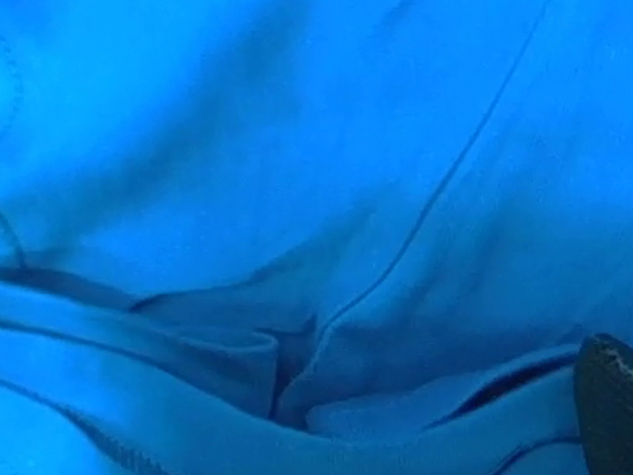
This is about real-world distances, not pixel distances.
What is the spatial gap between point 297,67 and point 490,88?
0.104ft

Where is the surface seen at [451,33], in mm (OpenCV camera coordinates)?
(21, -33, 167)

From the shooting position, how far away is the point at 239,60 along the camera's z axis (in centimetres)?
17.4

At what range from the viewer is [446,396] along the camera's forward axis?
0.569 ft

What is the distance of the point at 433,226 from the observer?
0.170 m

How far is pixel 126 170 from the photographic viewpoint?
18.1 cm

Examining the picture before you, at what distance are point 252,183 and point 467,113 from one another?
38 mm

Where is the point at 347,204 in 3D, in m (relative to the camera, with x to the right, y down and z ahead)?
(0.005, -0.006, 0.174)

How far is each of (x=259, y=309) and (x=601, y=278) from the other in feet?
0.186

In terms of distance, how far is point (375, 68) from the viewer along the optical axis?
0.172 metres

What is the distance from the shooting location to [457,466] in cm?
17.4

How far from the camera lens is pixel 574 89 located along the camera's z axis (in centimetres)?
16.1

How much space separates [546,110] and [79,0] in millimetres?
82

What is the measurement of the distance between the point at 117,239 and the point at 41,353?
0.081 feet

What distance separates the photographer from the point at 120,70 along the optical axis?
0.586 ft

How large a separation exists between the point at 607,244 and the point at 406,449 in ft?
0.153

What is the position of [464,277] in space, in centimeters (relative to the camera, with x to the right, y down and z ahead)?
(2.4, 0.6, 17.1)

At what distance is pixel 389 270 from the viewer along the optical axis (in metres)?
0.173
